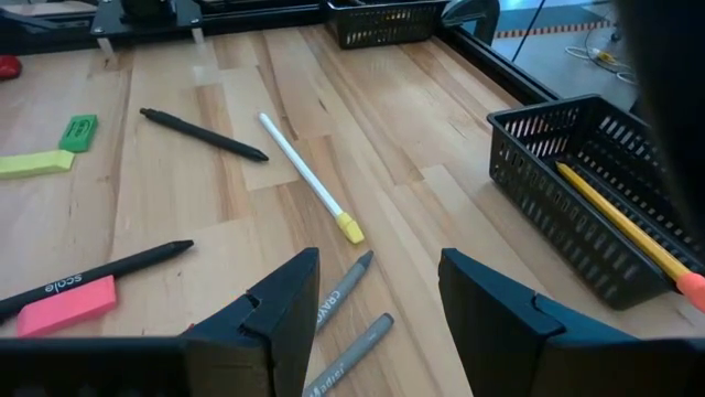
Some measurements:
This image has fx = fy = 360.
**The white pen at column 310, row 176 is how far from the point at column 531, row 55? Round it. Tell me briefly.**
271 cm or so.

**The point at column 82, row 34 is how far from the point at column 90, row 72? Round it. Tell me briefly.**
7 cm or so.

**The point at column 666, row 368 is how far from the point at column 269, row 208? Round it. Tell me briefly.**
24 cm or so.

**The point at column 62, row 322 is how far from the point at column 187, row 371? Round it. Tell me briefly.**
22 cm or so.

**Which has the larger depth value, the point at column 62, row 322 or the point at column 269, row 208? Tell me briefly.**
The point at column 269, row 208 is more distant.

